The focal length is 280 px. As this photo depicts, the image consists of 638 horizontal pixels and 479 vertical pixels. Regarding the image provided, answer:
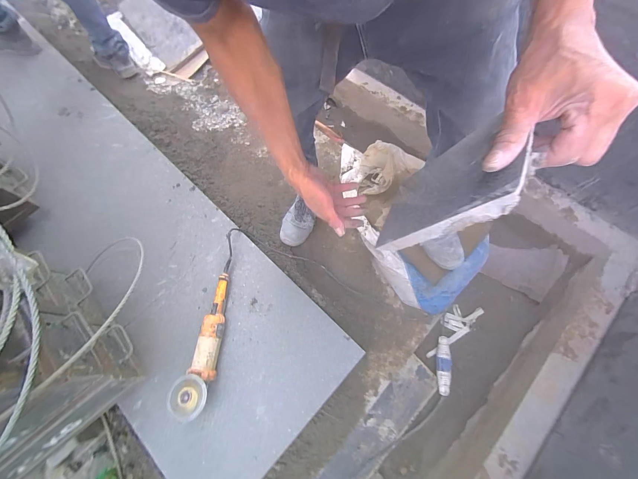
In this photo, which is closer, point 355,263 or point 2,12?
point 355,263

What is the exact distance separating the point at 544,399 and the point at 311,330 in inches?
29.26

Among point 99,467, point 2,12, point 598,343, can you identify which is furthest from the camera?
point 2,12

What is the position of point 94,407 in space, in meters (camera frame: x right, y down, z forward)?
(-0.572, 0.428, 0.705)

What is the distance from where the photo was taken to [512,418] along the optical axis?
0.847m

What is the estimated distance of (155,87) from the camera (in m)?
1.473

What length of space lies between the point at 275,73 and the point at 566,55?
0.349 meters

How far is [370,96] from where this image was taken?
1.403 m

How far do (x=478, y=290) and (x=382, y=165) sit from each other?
2.265ft

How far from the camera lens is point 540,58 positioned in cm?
23.2

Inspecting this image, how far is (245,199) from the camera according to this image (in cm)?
115.4

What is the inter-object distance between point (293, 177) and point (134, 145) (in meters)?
1.105

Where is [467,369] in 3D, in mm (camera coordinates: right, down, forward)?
(579, 507, 1078)

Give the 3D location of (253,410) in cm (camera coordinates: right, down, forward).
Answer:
(-18.7, 49.2, 79.4)

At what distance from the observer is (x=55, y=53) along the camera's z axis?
60.45 inches

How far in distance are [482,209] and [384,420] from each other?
1.017 m

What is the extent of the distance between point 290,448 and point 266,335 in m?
0.308

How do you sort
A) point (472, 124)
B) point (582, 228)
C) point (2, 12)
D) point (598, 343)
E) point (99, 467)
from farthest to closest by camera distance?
point (2, 12) → point (582, 228) → point (598, 343) → point (99, 467) → point (472, 124)

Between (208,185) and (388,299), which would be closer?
(388,299)

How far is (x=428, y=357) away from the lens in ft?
3.575

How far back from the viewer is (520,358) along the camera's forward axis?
101.6 centimetres

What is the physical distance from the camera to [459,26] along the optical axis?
16.43 inches

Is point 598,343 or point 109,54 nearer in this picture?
point 598,343
